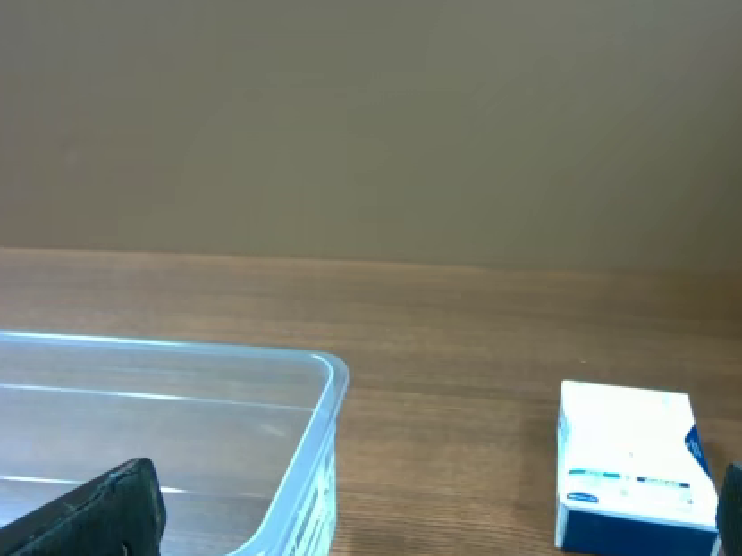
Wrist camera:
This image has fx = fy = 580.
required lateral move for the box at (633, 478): Right
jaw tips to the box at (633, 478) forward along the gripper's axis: 15.7 cm
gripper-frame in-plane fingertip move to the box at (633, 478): Right by 9.0 cm, down by 14.7 cm
